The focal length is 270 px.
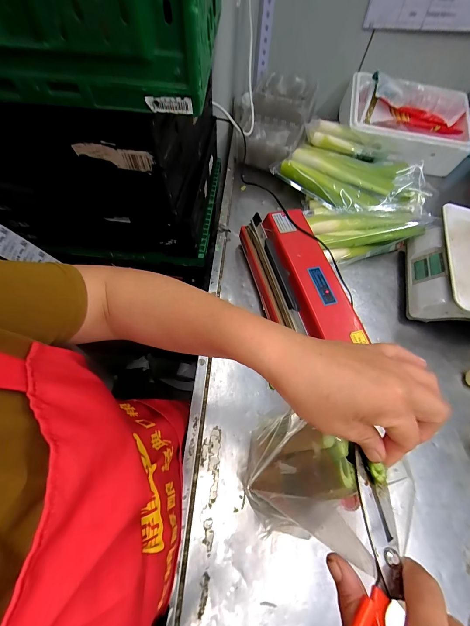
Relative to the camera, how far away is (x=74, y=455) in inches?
7.08

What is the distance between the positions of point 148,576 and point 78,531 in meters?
0.158

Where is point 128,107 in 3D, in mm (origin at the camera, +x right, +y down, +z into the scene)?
(-135, -261, 341)

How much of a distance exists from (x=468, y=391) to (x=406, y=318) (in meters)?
0.187

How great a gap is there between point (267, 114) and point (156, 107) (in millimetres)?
646

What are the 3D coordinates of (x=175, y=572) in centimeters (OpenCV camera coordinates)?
(-7.9, 34.3, 35.6)

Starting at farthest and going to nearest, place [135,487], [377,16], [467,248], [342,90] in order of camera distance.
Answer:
[342,90] → [377,16] → [467,248] → [135,487]

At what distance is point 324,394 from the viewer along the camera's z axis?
0.180m

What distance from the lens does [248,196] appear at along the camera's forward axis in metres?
0.821

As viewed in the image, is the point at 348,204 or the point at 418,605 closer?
the point at 418,605

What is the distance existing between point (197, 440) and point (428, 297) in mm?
554

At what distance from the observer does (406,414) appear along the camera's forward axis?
17.4 centimetres

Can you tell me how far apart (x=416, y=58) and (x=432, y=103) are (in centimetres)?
17.2

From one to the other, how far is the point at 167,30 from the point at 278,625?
2.447 ft

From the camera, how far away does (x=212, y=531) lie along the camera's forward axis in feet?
1.351

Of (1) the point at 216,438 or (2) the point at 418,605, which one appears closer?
(2) the point at 418,605

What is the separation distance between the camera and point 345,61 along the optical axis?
92.0 cm

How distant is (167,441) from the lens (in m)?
0.374

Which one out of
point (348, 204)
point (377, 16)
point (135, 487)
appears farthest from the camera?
point (377, 16)

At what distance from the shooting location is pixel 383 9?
785 millimetres

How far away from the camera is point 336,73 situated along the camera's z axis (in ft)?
3.162

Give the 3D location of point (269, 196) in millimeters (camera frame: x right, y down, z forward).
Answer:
(107, -366, 842)
